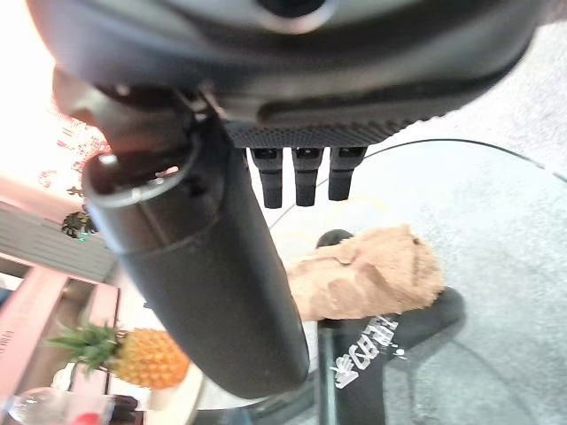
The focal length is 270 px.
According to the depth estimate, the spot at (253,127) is 6.7cm from the camera.
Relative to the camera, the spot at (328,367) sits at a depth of 34.8cm.
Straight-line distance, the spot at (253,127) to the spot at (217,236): 2.9cm.
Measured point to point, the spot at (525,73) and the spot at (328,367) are 85.6cm apart.
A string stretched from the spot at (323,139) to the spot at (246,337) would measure 6.7cm.
